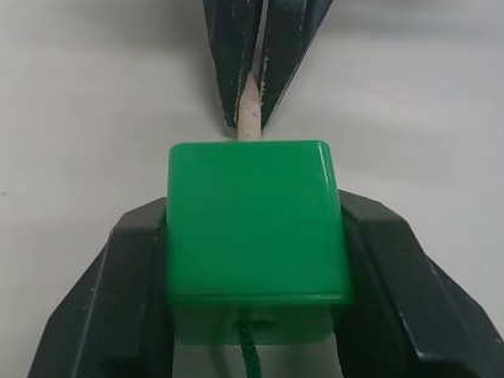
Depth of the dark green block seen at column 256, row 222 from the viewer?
3.0 inches from the camera.
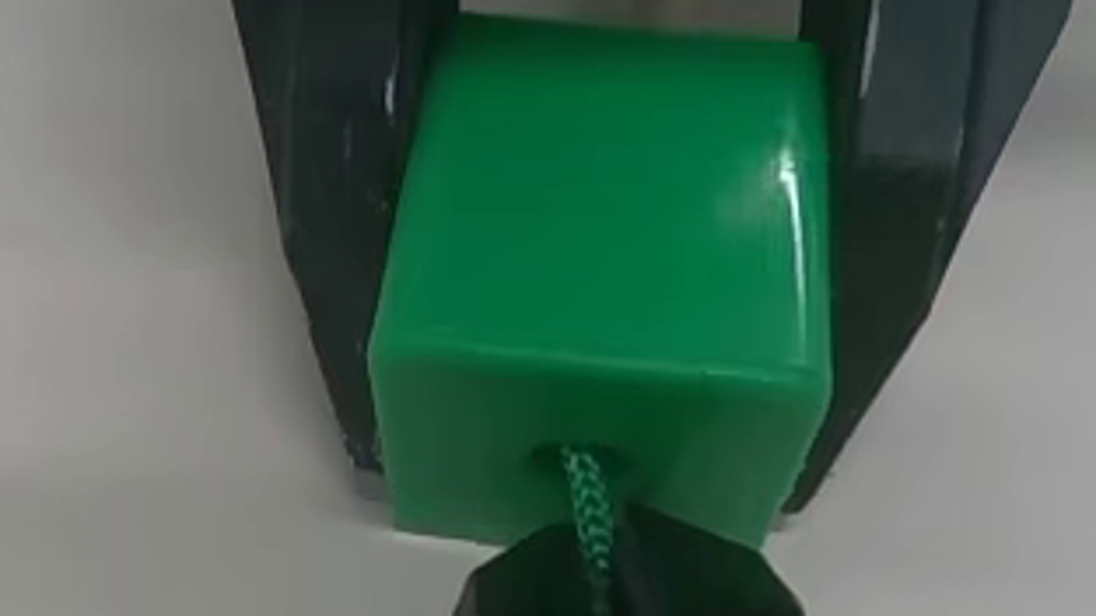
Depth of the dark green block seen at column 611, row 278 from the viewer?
3.5 inches from the camera.
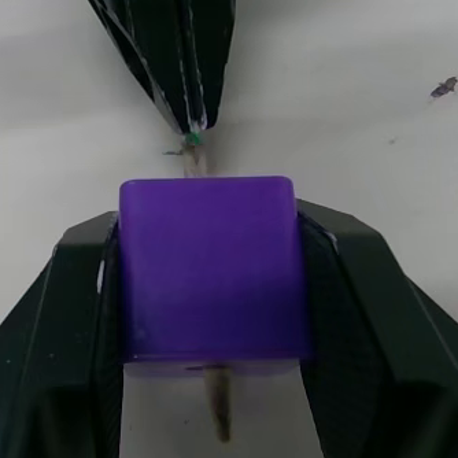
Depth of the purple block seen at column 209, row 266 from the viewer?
3.1 inches from the camera.
